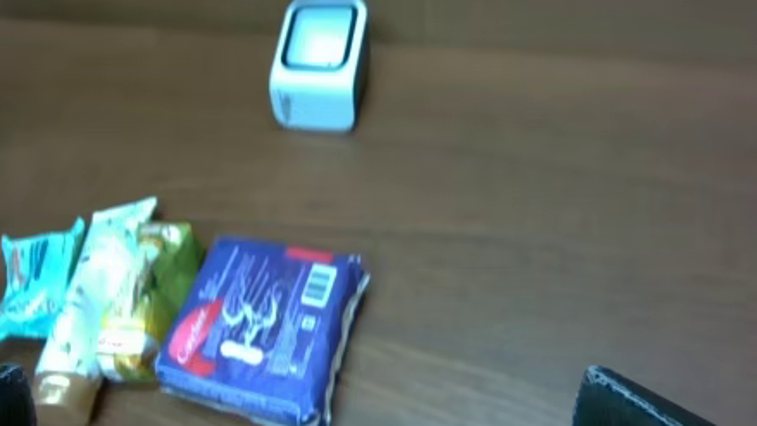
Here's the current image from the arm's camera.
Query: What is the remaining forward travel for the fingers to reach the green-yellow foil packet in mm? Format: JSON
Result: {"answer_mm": 285}
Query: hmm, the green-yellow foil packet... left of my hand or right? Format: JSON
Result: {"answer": "left"}
